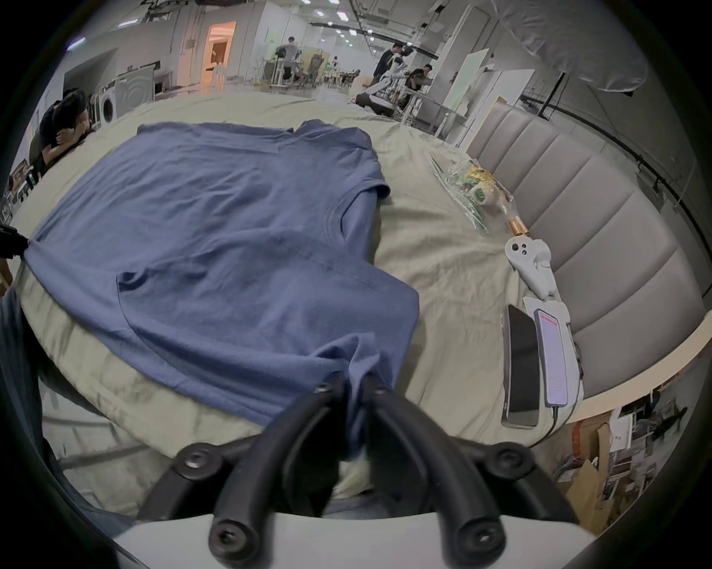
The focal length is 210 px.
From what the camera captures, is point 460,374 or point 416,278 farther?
point 416,278

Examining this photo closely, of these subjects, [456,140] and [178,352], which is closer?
[178,352]

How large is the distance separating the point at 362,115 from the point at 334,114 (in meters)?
0.165

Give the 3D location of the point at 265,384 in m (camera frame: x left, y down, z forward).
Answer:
(0.057, 0.062, 0.114)

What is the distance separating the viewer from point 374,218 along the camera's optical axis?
248mm

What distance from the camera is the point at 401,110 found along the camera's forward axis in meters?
3.223

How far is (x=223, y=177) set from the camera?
0.225 m

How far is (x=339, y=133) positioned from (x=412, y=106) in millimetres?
4383

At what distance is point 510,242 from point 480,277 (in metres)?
0.163

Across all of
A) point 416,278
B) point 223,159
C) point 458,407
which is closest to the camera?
point 458,407

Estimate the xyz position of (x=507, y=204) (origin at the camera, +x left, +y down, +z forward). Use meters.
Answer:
(-0.359, -0.190, 0.392)

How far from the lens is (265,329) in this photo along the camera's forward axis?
0.136m

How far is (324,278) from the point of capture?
174 millimetres

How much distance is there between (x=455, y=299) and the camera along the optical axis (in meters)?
0.226

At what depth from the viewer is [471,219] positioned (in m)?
0.361

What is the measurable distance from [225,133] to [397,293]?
45.3 cm

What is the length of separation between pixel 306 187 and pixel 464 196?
0.330 meters

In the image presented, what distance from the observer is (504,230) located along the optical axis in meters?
0.405

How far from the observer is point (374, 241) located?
235mm

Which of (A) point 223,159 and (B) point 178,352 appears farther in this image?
(A) point 223,159

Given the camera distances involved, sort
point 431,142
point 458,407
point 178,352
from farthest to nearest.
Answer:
point 431,142 > point 458,407 > point 178,352

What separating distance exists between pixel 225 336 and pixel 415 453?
0.134 m

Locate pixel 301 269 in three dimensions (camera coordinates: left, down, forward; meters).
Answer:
(0.046, -0.013, 0.175)
